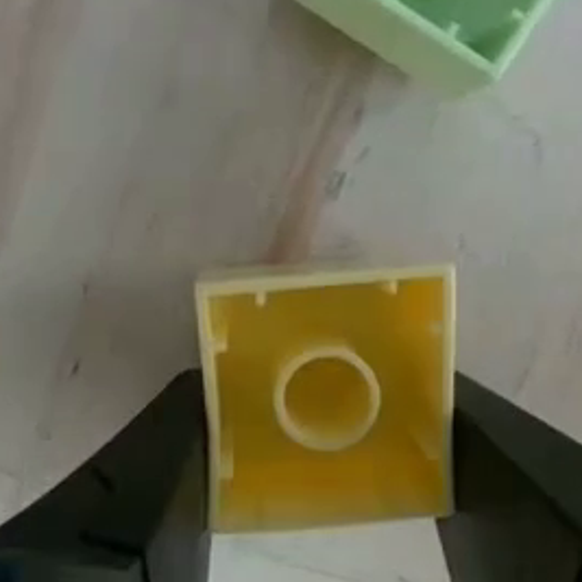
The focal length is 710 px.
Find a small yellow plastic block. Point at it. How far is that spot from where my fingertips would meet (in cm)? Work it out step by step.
Where the fingertips would meet: pixel (333, 411), depth ≈ 10.9 cm
Small yellow plastic block: pixel (323, 341), depth ≈ 8.7 cm
Forward = object depth - fingertip depth = 8.7 - 10.9 = -2.2 cm
Right of the fingertips ≈ -0.3 cm
Down from the fingertips ≈ -1.2 cm
Straight-line distance = √(forward² + right² + down²) = √((-2.2)² + (-0.3)² + (-1.2)²) = 2.5 cm
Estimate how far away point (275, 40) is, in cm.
10.5
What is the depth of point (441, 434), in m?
0.09
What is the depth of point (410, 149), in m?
0.11
